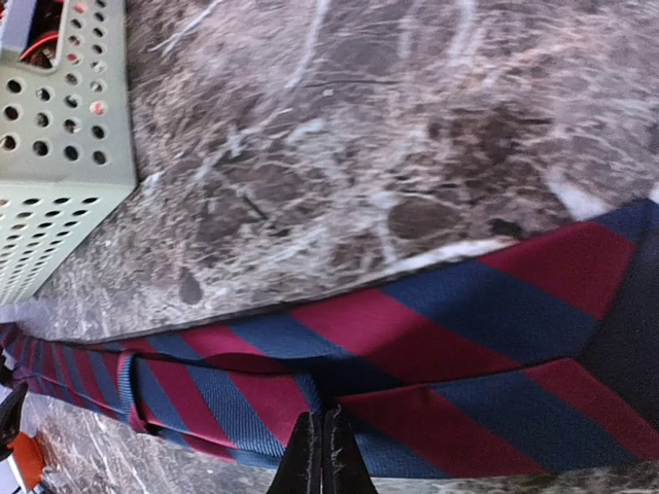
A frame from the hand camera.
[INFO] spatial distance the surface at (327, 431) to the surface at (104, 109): 174 millimetres
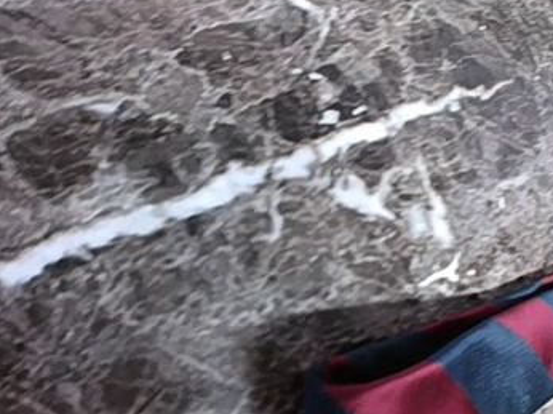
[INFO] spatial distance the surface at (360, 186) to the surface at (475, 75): 67 millimetres
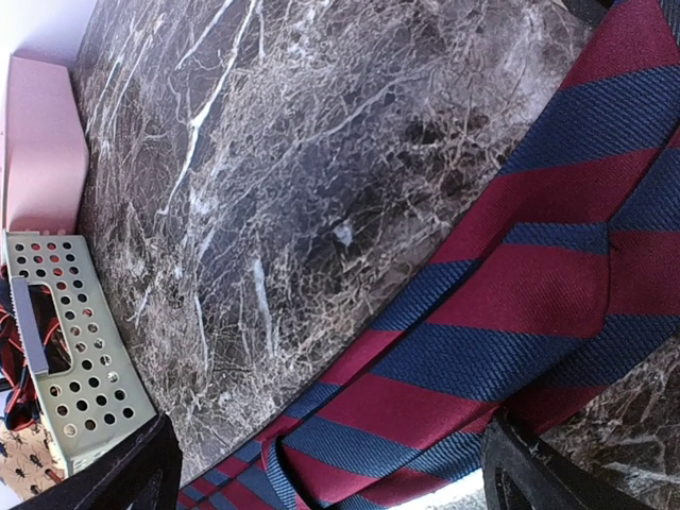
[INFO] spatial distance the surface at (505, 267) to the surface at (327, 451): 86 millimetres
